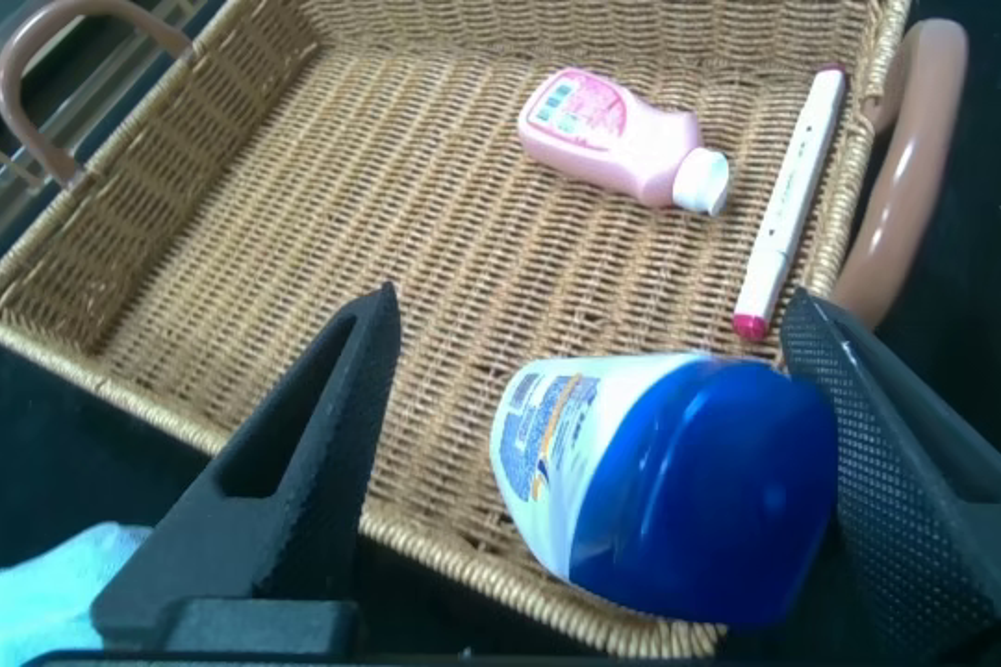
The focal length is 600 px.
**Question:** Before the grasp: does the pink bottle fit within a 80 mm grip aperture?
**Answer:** Yes.

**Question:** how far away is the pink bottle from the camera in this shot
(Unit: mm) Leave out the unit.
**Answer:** 285

